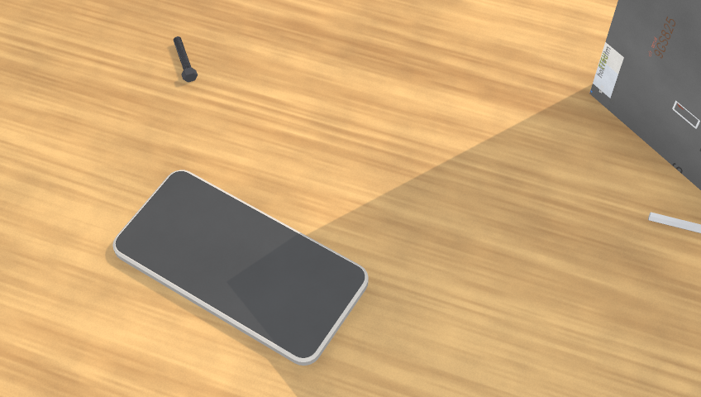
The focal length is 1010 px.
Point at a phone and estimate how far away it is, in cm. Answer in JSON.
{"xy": [242, 265], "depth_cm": 62.2}
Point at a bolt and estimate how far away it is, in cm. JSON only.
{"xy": [184, 61], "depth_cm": 70.9}
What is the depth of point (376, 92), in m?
0.702
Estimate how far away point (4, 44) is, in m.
0.730
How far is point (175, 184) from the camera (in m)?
0.654
